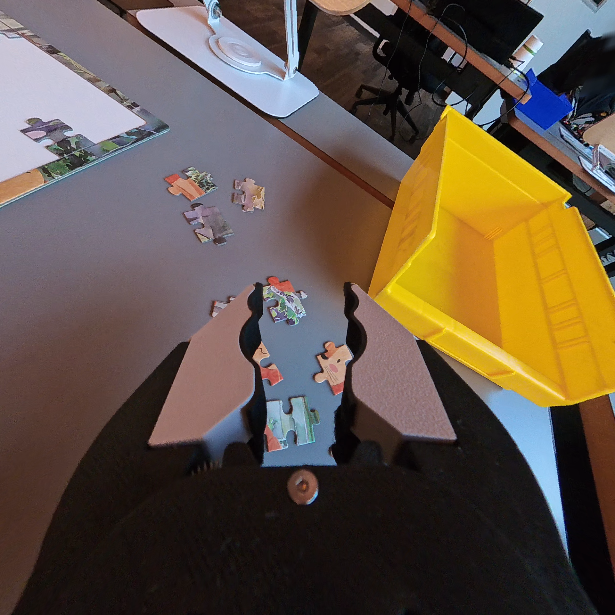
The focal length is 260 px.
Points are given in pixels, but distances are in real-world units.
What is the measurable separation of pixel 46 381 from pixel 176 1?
0.570 metres

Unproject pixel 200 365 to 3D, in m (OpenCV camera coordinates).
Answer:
(-0.034, 0.019, 0.083)

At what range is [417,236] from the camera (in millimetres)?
196

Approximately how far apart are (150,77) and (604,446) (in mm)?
664

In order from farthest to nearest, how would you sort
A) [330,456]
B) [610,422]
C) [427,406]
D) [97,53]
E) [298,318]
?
[610,422] > [97,53] > [298,318] > [330,456] > [427,406]

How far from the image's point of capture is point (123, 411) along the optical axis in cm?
6.9

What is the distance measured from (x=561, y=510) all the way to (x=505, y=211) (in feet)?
1.213

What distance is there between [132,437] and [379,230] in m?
0.323

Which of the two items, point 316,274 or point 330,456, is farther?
point 316,274

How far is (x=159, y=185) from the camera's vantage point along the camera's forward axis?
0.760 ft

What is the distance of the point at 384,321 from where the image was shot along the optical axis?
0.337 ft

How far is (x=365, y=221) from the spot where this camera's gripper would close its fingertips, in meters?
0.210

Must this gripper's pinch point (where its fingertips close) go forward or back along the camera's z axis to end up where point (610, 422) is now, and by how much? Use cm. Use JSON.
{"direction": "forward", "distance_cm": 14.8}

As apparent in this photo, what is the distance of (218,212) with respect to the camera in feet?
0.795

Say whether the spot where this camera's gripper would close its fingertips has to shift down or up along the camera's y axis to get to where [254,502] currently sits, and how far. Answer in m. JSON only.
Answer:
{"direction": "down", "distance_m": 0.049}

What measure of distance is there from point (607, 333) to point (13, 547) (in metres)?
0.424

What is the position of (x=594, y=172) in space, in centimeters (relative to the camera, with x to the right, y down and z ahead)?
(128.8, -60.4, 115.8)

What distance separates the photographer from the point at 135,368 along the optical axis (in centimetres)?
16.3

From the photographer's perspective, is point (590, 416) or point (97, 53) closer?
point (97, 53)

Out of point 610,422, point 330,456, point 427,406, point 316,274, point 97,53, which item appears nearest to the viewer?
point 427,406

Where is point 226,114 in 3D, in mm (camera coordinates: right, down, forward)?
(-99, -235, 315)

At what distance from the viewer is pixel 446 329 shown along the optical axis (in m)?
0.214

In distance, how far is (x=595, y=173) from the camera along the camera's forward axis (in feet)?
3.808

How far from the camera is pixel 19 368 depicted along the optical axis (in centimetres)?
14.2

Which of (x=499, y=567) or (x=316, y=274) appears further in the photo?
(x=316, y=274)

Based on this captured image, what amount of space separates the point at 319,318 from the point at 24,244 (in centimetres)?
21.3

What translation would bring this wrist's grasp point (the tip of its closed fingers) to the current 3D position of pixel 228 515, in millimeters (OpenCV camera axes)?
(-13, 51, -107)
